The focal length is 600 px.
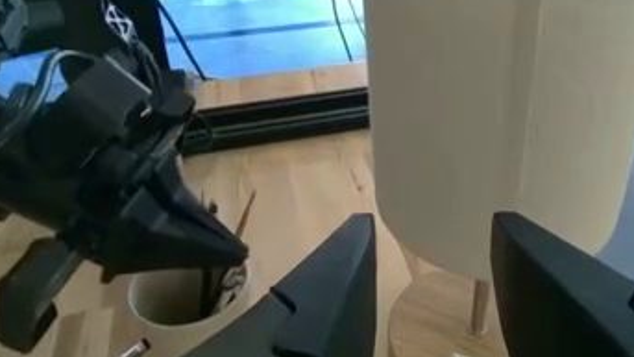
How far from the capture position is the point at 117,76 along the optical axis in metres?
0.33

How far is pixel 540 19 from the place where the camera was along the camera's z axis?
0.23 metres

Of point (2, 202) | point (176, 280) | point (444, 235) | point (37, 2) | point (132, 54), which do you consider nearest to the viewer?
point (444, 235)

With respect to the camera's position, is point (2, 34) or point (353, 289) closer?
point (353, 289)

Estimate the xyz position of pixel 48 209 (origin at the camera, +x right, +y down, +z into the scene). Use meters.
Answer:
(-0.144, 0.016, 0.345)

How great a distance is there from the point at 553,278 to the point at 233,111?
2.412ft

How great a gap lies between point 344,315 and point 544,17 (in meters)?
0.20

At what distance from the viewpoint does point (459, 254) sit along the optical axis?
324mm

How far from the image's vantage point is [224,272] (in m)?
0.45

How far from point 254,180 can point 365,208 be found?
0.449ft

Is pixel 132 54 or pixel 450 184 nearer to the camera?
pixel 450 184

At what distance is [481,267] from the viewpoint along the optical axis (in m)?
0.32

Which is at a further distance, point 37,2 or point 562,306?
point 37,2

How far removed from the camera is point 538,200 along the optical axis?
0.942 feet

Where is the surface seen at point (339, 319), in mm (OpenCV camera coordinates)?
(3, 15, 67)

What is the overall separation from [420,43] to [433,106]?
0.03m

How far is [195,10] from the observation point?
3.29 metres

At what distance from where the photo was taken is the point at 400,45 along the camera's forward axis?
274 millimetres

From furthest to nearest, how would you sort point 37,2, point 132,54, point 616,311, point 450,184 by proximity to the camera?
1. point 37,2
2. point 132,54
3. point 450,184
4. point 616,311

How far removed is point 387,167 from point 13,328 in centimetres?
20.0

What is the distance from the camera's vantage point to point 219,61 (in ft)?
9.10

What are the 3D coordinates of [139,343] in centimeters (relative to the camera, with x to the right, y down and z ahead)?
(-14.5, 13.5, 52.7)

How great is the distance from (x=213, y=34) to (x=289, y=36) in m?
0.38
